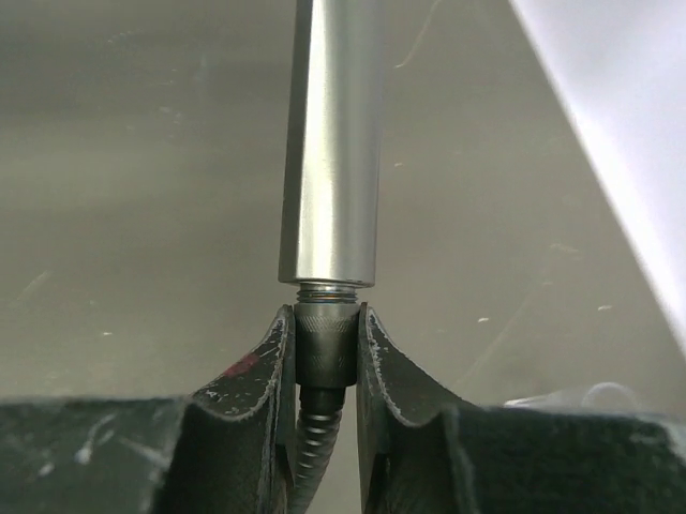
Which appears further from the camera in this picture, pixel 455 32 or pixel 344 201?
pixel 455 32

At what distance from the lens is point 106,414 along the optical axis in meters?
0.033

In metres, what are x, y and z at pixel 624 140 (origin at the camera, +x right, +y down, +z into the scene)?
(0.379, -0.161, 0.559)

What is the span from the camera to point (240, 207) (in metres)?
0.326

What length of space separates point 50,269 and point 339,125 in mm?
221

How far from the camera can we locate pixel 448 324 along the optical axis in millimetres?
376

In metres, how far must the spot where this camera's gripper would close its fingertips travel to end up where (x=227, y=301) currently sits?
0.169

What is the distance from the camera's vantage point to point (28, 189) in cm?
26.6

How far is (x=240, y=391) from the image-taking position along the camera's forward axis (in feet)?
0.256

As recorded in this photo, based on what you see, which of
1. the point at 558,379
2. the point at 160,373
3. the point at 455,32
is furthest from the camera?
the point at 455,32

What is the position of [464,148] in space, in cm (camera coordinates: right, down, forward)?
(13.5, -12.4, 46.4)

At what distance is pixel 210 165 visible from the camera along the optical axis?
12.83 inches

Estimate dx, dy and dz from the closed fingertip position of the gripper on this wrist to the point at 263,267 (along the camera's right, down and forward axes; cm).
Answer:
(-5.6, -1.5, 16.9)

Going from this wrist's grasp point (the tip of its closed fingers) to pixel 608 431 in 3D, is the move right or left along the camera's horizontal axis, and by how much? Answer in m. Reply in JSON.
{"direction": "right", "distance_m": 0.025}

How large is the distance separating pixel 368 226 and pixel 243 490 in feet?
0.332

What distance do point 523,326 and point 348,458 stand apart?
22.5 cm

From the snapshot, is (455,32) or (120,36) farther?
(455,32)

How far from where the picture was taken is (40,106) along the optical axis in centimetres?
28.5

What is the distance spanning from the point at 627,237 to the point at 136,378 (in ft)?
1.954

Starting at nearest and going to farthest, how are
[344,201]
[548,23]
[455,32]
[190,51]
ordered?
[344,201] < [190,51] < [455,32] < [548,23]

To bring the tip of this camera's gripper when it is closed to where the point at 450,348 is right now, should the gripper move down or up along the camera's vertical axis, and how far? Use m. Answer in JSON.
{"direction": "down", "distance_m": 0.057}

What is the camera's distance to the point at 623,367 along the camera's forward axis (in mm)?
464

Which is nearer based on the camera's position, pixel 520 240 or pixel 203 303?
pixel 203 303

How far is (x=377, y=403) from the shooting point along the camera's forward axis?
7.4 cm

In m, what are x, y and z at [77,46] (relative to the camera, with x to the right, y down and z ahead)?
(-0.198, -0.160, 0.311)

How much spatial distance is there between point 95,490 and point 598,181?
2.165ft

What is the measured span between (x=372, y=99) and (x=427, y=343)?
25.6 cm
